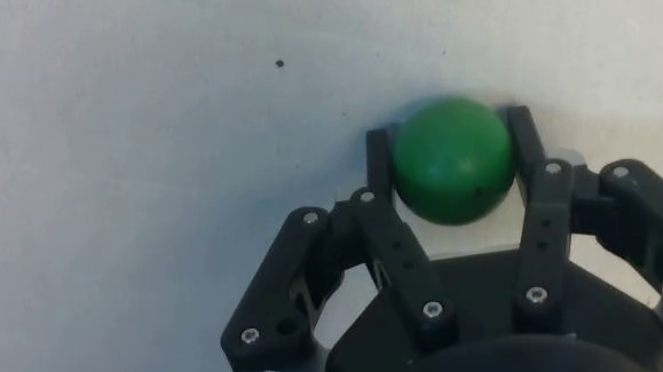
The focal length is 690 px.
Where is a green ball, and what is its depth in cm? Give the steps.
Pixel: (455, 160)
Opposite edges: (394, 166), (513, 156)
Size in the image = sqrt((513 - 394)^2 + (166 - 156)^2) = 119 px
Actual size: about 4.0 cm
Distance = focal length * actual size / size in the image = 690 * 4.0 / 119 = 23.2 cm
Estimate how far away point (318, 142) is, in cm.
26.4
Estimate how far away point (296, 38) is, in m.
0.24
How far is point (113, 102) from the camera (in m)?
0.26
